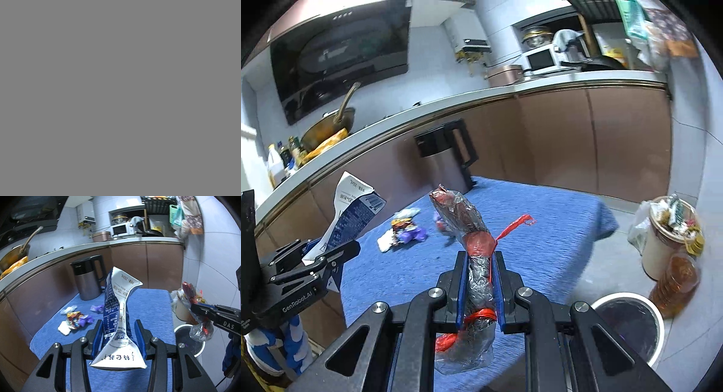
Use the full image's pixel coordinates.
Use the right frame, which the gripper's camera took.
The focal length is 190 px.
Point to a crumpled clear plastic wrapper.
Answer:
[461, 217]

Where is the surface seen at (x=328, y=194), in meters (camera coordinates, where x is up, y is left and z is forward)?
(0.051, 0.517, 0.476)

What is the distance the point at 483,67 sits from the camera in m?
1.39

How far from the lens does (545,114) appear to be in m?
0.93

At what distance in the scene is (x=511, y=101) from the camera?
3.153 ft

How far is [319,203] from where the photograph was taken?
459 mm

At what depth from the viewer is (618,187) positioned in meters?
0.83

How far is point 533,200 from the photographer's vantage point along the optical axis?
17.83 inches

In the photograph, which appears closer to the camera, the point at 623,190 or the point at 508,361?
the point at 508,361

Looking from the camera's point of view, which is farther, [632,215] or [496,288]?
[632,215]

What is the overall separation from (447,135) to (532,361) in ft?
1.87

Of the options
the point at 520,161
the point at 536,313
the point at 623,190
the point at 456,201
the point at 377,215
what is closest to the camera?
the point at 536,313

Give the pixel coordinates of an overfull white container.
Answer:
[669,229]

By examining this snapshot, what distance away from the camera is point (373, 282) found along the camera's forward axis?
1.173 feet

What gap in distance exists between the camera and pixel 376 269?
400 mm

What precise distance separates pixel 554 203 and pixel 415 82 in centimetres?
130.1

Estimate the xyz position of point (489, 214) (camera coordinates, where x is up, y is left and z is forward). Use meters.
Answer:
(-0.013, -0.026, 0.459)

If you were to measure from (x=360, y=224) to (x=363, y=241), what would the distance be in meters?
0.46

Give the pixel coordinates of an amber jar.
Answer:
(678, 277)

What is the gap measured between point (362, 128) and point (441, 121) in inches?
25.56

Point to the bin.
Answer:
(658, 320)
